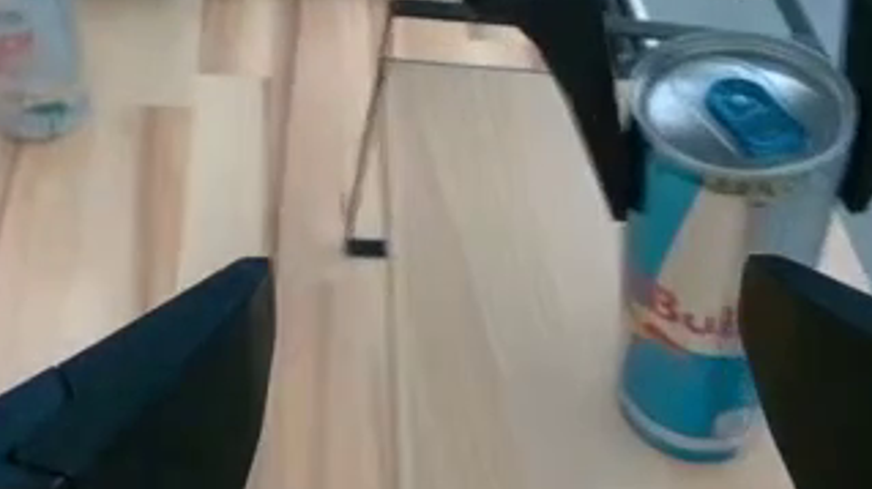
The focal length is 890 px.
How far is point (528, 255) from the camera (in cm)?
33.8
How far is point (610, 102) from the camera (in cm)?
20.7
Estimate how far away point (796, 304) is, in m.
0.093
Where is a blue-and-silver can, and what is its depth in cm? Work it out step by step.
Position in the image: (744, 102)
Endpoints: (628, 243), (819, 251)
Size in pixels = sqrt((819 - 628)**2 + (251 - 243)**2) = 191 px
Physical size ~ 4.7 cm
Depth = focal length * physical size / size in pixels = 890 * 4.7 / 191 = 21.9 cm
